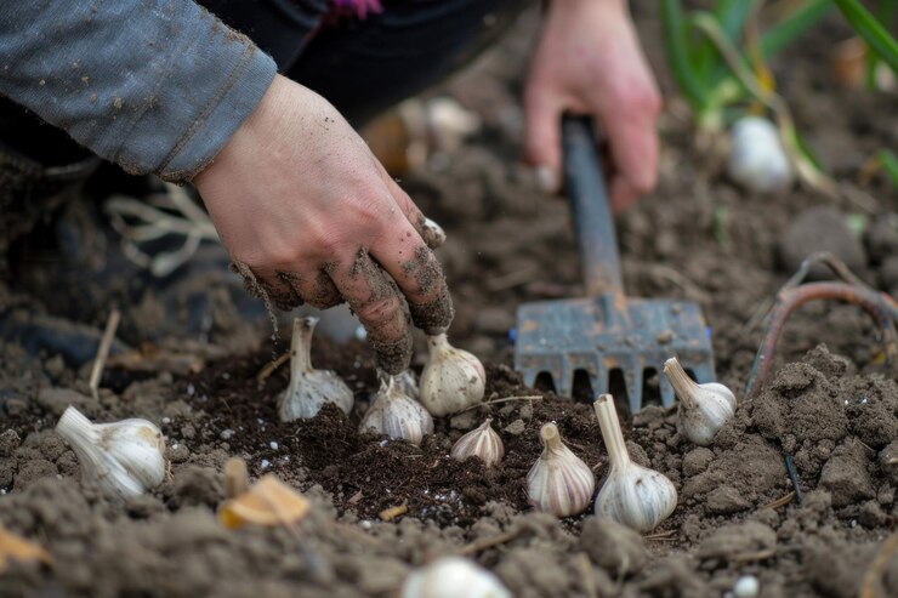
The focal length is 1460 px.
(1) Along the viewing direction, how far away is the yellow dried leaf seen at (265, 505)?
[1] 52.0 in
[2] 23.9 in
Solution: 2
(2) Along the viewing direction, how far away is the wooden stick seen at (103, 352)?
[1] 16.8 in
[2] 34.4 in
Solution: 2
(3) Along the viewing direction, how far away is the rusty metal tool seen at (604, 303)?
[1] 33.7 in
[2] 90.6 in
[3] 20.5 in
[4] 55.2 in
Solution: 1
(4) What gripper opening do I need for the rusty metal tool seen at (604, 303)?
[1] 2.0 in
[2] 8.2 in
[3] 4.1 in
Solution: 3
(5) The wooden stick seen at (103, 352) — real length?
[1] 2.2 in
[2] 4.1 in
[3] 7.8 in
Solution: 1
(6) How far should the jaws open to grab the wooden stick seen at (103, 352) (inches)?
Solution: 0.3 in
